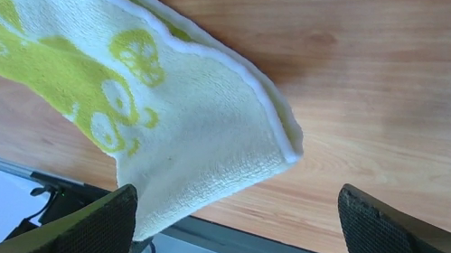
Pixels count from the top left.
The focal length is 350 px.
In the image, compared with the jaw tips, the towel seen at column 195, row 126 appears higher.
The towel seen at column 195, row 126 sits 1.6 inches from the gripper's fingertips.
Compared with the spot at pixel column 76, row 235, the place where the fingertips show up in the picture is higher.
